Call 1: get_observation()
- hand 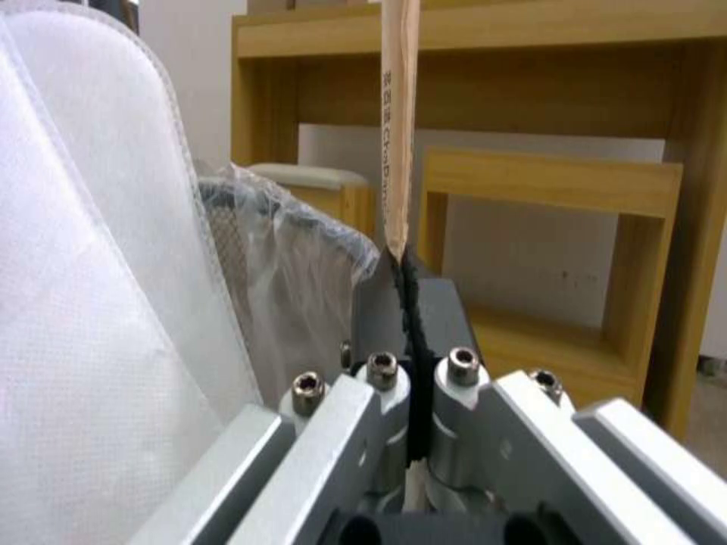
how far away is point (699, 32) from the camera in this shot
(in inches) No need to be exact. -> 32 in
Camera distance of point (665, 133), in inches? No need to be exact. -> 44 in
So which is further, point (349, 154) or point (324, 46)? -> Point (349, 154)
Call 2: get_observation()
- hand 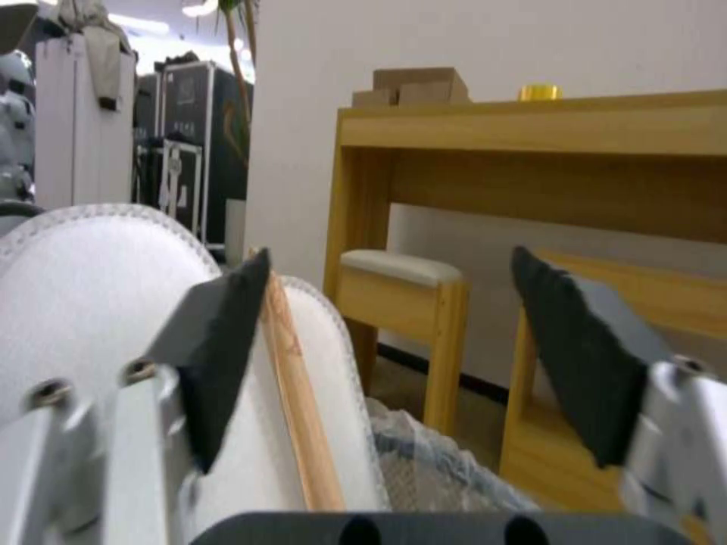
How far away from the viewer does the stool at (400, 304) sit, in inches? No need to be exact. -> 40 in
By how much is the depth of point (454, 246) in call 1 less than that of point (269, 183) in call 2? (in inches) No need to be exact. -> 26 in
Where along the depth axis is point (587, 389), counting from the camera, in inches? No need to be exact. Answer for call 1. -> 35 in
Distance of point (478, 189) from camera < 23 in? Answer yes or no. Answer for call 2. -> No
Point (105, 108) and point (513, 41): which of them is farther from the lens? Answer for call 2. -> Point (105, 108)
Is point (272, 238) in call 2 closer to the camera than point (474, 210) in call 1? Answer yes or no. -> No
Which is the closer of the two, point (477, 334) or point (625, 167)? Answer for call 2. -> Point (625, 167)
